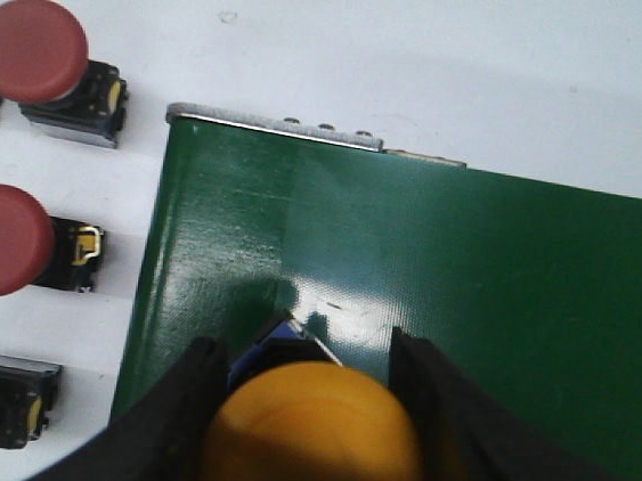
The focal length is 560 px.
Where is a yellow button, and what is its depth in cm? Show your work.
Pixel: (311, 450)
Endpoints: (203, 454), (419, 454)
Span in the image = 419 - 203 = 216 px
Real span ≈ 3.8 cm
Depth = focal length · real span / span in the image = 560 · 3.8 / 216 = 9.9 cm
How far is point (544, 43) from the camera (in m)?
0.292
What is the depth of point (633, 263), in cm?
21.0
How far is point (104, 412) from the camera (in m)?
0.255
